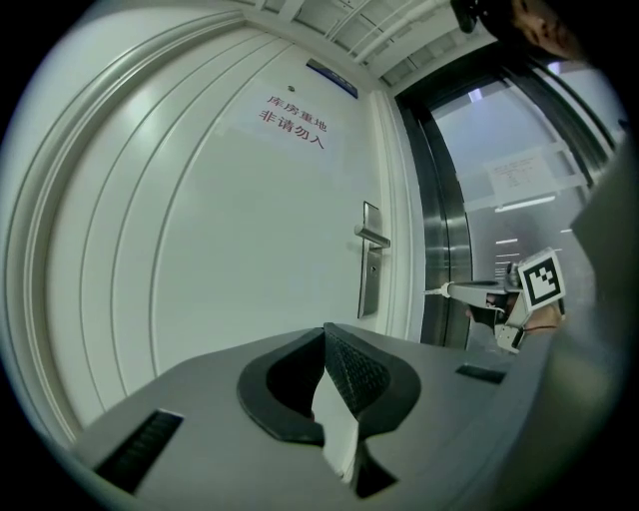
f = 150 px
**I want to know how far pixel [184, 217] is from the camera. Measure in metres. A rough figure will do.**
roughly 0.19 metres

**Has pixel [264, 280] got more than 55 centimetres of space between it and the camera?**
nope

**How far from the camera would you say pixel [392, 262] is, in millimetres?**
roughly 439 millimetres

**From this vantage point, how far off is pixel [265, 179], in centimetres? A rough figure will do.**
roughly 28 centimetres

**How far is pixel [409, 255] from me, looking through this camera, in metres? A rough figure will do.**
roughly 0.47 metres

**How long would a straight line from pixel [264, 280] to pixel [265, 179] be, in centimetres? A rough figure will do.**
roughly 20 centimetres

